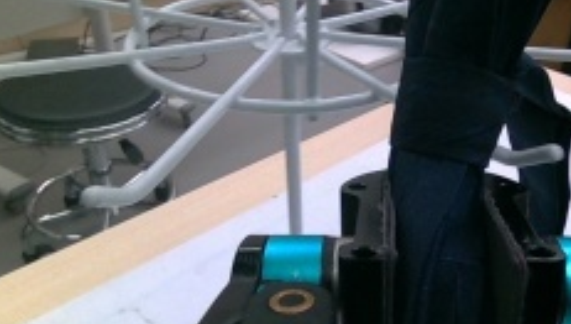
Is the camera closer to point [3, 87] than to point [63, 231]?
yes

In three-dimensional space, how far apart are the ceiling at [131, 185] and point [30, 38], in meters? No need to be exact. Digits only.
not in this picture

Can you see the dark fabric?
yes

